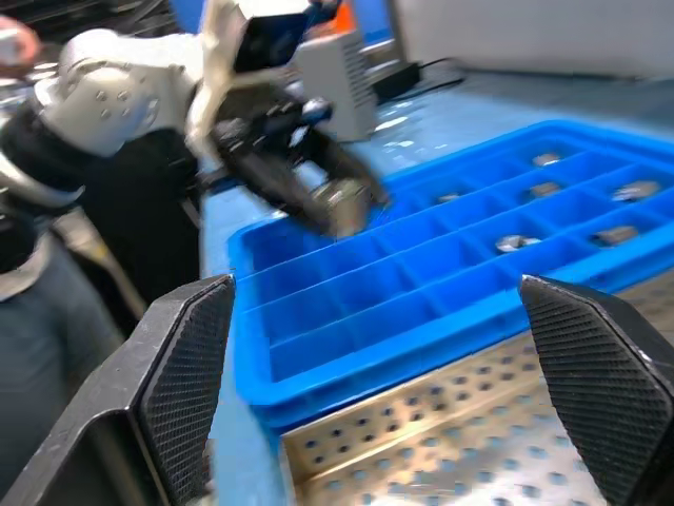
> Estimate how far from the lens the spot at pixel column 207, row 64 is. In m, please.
0.227m.
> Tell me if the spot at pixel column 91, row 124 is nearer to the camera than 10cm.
No.
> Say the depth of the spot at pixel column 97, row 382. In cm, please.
Estimated at 6.0cm.
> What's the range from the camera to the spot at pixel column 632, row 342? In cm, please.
It's roughly 6.6cm from the lens.
